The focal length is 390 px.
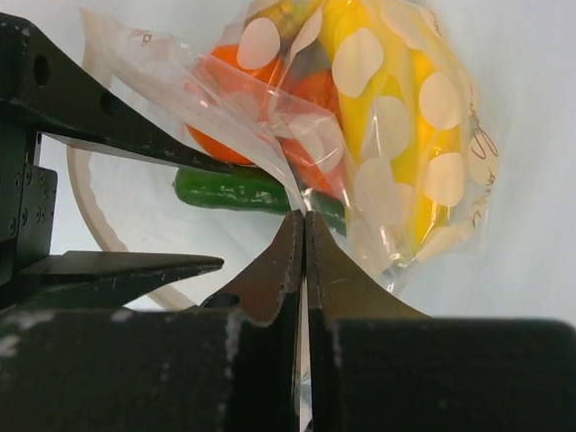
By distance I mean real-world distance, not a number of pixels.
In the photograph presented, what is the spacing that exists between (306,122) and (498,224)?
6.84 inches

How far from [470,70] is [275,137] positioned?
18.2 centimetres

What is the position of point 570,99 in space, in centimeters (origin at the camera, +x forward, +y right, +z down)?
(27.0, 20.6, -8.5)

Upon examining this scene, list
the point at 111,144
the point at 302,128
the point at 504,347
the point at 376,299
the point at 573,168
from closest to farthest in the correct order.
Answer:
the point at 504,347 → the point at 376,299 → the point at 111,144 → the point at 302,128 → the point at 573,168

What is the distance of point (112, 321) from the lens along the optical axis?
38mm

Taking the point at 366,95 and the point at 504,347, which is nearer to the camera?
the point at 504,347

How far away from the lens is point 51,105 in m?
0.119

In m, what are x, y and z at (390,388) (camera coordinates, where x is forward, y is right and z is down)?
(0.033, 0.009, 0.015)

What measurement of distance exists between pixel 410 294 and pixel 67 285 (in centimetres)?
23.0

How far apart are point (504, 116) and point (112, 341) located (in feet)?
1.032

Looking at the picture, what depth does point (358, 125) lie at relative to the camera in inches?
8.20

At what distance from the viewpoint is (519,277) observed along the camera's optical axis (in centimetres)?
27.3

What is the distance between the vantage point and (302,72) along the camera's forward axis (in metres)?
0.220

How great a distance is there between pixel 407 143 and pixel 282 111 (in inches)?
2.79

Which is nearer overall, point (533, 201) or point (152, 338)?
point (152, 338)

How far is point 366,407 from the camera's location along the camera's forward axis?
3.3cm

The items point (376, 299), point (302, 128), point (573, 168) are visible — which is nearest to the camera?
point (376, 299)

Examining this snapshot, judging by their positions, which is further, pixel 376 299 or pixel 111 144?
pixel 111 144

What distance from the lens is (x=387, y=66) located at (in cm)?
21.1

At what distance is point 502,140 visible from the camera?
0.280 m

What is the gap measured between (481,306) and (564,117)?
0.151 metres

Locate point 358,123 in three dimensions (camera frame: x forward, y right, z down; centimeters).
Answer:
(20.8, 3.8, -5.1)

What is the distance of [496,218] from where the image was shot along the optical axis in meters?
0.279
